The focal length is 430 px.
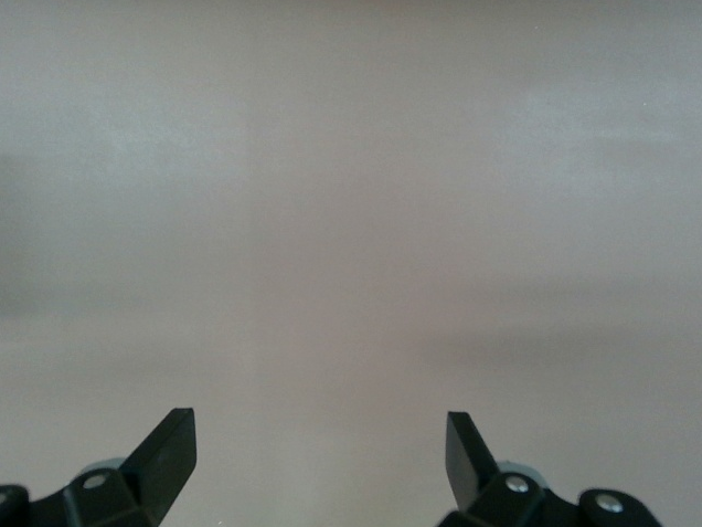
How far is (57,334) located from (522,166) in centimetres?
66.6

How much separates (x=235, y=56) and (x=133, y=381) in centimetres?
45.8

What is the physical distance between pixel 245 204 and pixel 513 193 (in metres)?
0.35

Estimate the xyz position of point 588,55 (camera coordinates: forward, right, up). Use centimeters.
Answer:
(53.0, 29.9, 26.1)

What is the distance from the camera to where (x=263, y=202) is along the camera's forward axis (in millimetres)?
559

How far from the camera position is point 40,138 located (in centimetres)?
54.8

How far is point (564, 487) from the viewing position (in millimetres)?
610

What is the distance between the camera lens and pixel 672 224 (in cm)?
56.0

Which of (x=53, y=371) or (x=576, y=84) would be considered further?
(x=53, y=371)

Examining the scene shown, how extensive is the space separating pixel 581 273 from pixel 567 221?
7.3 centimetres

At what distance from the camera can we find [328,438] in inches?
23.84

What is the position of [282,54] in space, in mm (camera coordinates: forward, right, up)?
(532, -86, 261)

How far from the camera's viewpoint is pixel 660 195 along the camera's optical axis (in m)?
0.56

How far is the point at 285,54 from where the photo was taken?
20.96 inches

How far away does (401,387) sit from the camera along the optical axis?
59.4cm

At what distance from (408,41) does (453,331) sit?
0.38 metres

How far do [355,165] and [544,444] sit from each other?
475 mm

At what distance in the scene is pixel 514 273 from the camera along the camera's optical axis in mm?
571

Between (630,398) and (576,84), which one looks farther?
(630,398)

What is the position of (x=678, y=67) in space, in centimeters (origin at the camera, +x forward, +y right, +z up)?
(53.2, 41.2, 24.6)
